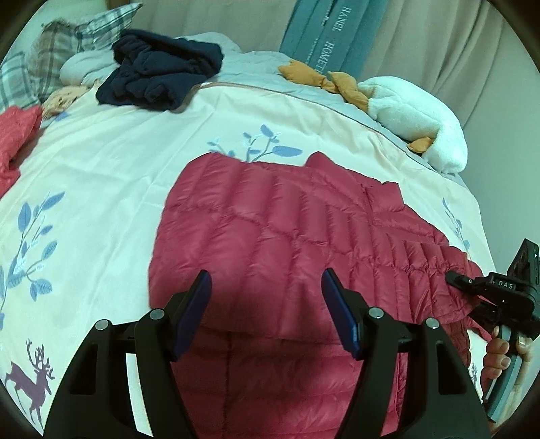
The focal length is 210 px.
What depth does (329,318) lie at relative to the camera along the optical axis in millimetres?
156

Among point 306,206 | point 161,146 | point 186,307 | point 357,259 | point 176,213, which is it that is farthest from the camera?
point 161,146

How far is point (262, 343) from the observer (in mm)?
134

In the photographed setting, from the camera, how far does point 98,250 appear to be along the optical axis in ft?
0.523

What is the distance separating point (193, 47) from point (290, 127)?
297 mm

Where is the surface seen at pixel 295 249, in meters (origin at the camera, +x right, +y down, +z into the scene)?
(0.024, 0.027, 0.179)

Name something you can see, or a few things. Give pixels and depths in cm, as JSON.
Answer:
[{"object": "red quilted jacket", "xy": [290, 230], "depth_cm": 19.0}, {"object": "bed", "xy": [101, 169], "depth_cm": 22.4}]

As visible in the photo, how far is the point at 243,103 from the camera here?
0.403 metres

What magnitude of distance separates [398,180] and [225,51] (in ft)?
3.046

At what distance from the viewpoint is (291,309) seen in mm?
153

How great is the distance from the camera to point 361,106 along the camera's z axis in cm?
53.3

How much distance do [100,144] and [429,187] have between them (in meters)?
0.793

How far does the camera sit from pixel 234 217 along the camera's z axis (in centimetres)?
17.5

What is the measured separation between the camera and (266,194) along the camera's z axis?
20.3 centimetres

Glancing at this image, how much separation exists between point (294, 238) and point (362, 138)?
0.378 metres

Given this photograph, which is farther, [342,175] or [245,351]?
[342,175]

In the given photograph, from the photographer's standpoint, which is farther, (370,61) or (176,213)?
(370,61)

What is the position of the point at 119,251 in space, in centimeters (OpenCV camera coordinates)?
(-14.8, 3.3, 16.8)
